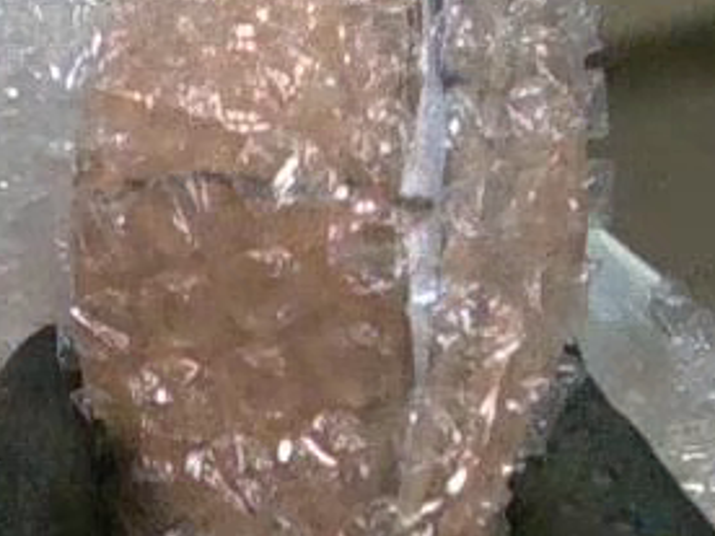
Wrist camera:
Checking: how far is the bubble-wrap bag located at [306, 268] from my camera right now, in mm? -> 77 millimeters.
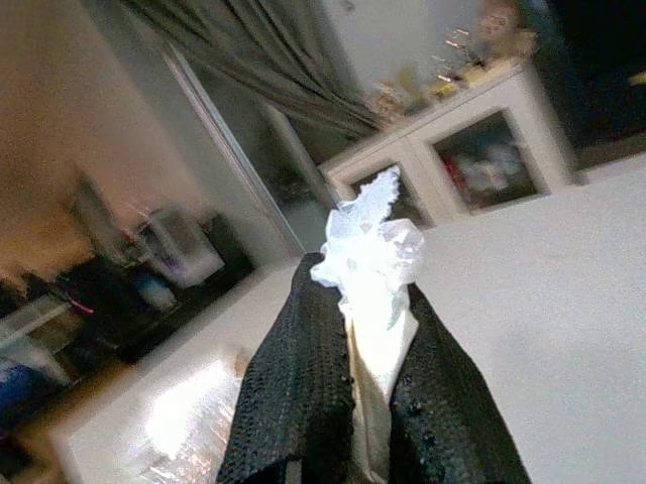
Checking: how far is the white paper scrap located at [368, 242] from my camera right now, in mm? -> 80 millimeters.
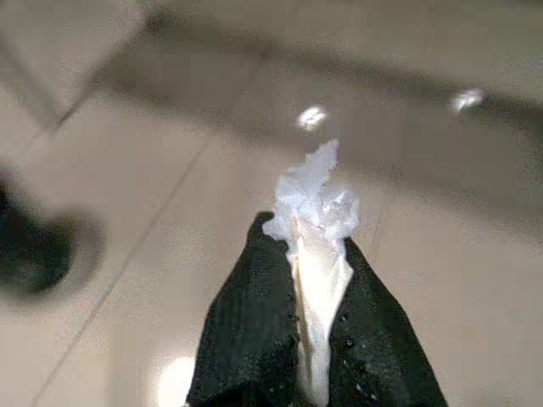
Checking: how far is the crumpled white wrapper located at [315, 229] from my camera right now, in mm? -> 77 millimeters.
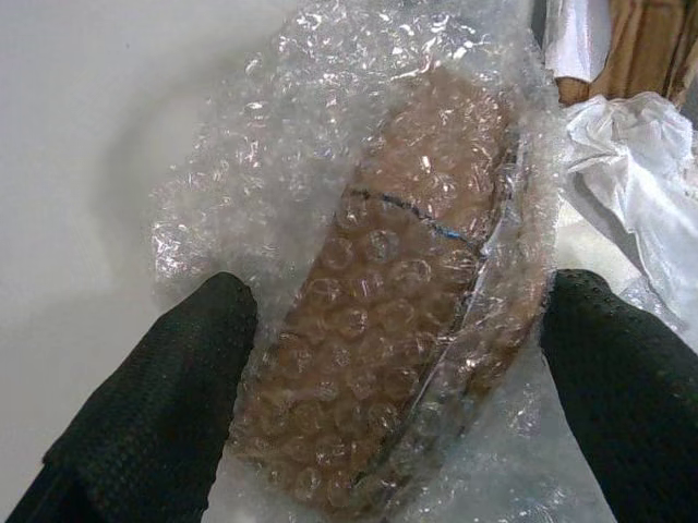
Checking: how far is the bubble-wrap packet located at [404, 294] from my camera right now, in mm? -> 82 millimeters.
